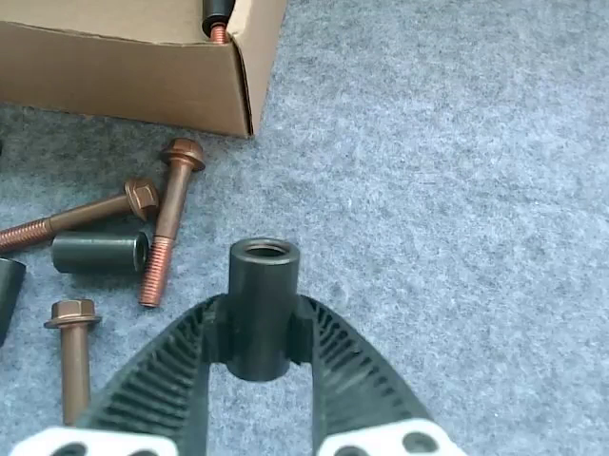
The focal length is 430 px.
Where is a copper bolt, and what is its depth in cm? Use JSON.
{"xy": [183, 156], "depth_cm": 19.1}
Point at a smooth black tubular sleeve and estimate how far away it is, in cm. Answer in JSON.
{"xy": [261, 299], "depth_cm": 11.4}
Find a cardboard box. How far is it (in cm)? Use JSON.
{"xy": [129, 59], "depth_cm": 15.8}
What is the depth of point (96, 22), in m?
0.224
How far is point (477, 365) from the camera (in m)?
0.178
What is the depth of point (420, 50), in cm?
22.4
